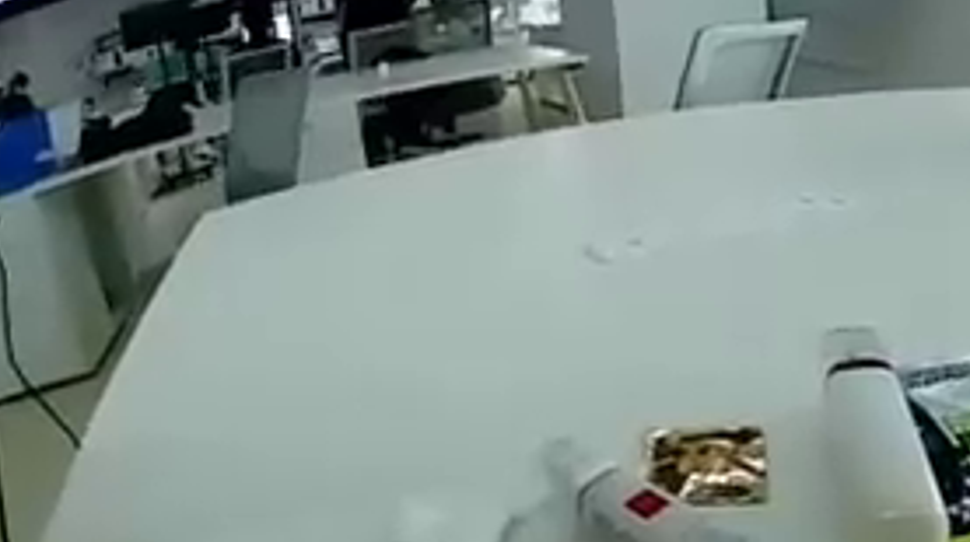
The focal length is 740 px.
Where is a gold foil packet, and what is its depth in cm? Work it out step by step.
Location: (709, 466)
Endpoints: (646, 466), (765, 466)
Apparent size = 765 - 646 = 119 px
Physical size ≈ 6.1 cm
Depth = focal length · physical size / apparent size = 740 · 6.1 / 119 = 37.9 cm
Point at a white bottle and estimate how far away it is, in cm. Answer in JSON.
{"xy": [880, 473], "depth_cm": 29.2}
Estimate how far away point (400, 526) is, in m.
0.34
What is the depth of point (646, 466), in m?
0.38
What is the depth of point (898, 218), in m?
0.67
